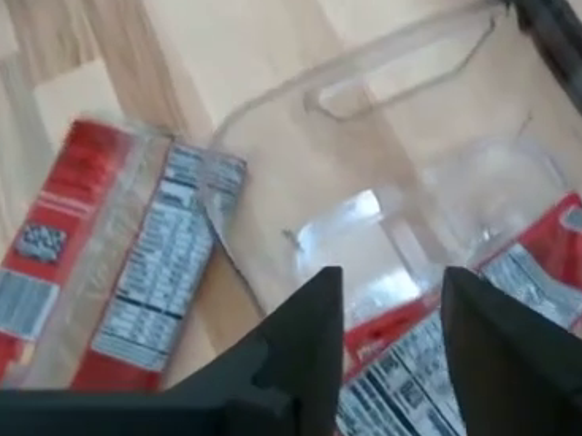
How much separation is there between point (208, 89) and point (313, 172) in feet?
0.266

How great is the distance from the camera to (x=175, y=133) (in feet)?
0.954

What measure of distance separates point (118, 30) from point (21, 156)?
93 millimetres

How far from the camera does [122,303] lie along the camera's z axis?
0.824 ft

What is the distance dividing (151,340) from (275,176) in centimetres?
10.0

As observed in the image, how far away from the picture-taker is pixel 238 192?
0.273 m

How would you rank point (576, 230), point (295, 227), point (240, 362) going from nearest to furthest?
point (240, 362) → point (576, 230) → point (295, 227)

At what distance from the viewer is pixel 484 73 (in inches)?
10.65

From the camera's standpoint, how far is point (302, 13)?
0.996 feet

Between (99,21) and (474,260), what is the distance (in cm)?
26.3

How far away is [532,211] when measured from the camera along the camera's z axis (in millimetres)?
242

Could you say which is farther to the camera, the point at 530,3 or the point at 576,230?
the point at 530,3

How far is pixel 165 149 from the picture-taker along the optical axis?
0.275 meters

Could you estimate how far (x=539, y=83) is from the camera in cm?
26.3

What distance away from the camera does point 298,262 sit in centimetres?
25.7

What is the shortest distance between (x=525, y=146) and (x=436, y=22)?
0.296 ft

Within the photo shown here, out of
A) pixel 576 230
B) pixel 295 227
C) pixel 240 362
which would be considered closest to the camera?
pixel 240 362

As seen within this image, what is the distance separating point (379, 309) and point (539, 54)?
6.53 inches

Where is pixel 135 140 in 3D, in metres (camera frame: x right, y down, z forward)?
(-0.082, -0.042, 0.281)

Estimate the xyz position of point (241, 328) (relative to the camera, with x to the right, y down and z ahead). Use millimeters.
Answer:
(-23, 53, 252)

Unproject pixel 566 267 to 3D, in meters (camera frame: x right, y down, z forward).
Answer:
(0.111, 0.020, 0.197)
